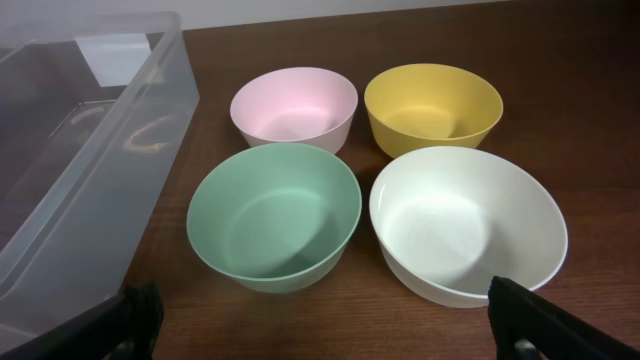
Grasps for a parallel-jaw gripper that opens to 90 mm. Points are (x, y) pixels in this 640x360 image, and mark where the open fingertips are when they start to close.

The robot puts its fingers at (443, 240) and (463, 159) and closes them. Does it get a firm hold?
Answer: Yes

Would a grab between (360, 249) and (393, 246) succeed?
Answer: No

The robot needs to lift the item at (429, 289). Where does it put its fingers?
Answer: [[363, 194], [444, 229]]

